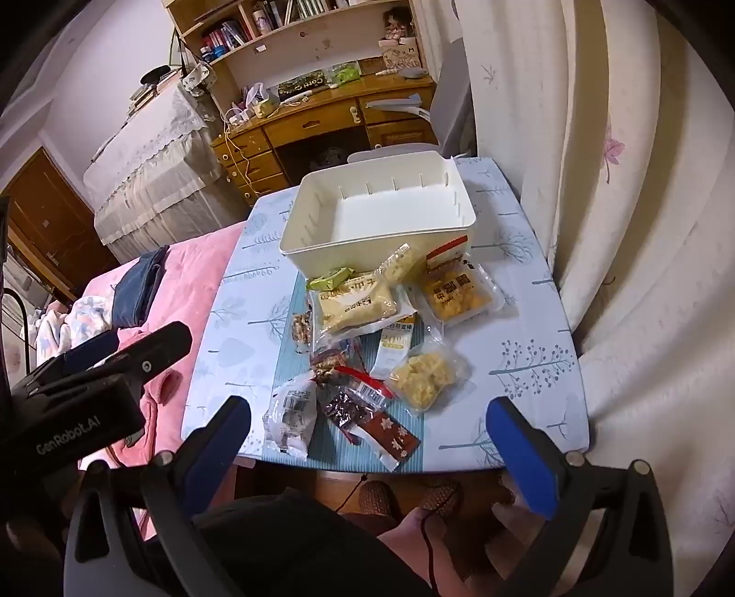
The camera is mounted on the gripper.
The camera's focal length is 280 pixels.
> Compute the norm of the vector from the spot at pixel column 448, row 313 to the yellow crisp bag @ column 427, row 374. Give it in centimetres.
9.2 centimeters.
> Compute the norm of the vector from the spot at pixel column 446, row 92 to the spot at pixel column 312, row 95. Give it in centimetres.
82.1 centimeters.
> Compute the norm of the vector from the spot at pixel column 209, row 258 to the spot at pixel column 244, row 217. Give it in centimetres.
91.4 centimeters.
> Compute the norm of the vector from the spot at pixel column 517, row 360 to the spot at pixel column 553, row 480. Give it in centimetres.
33.2 centimeters.
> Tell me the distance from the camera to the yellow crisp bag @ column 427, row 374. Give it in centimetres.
34.5 centimeters.
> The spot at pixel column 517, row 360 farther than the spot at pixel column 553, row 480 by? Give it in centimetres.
29.4 centimeters.
